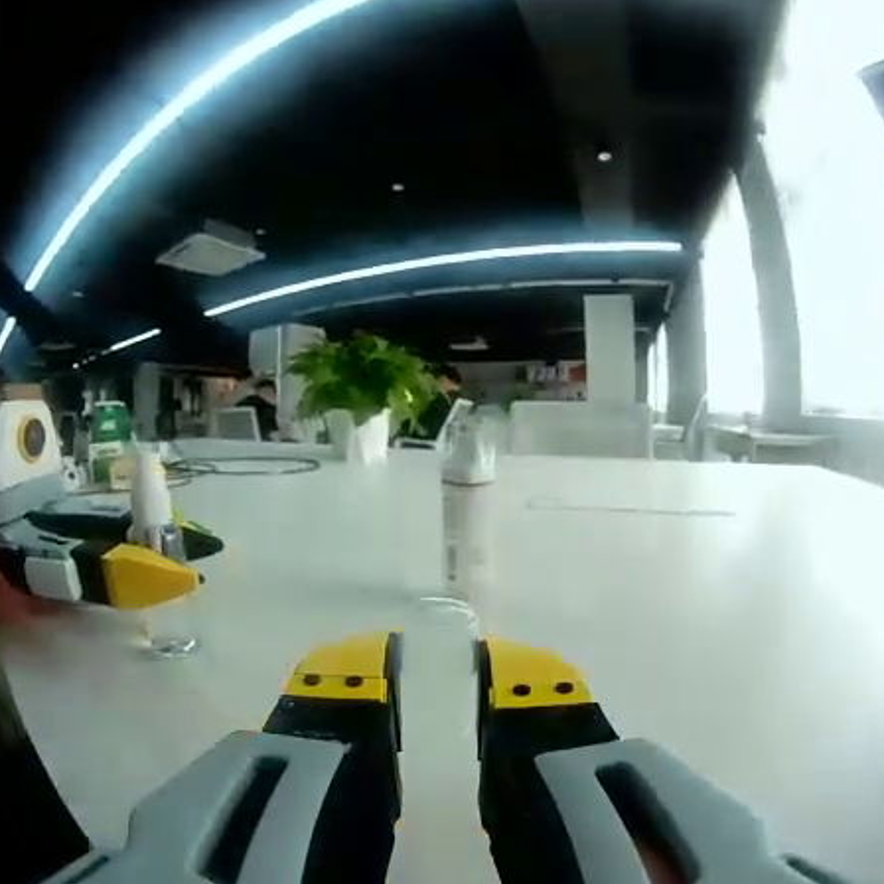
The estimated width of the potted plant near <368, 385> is 24.2 cm.
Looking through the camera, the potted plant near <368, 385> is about 92.0 cm away.
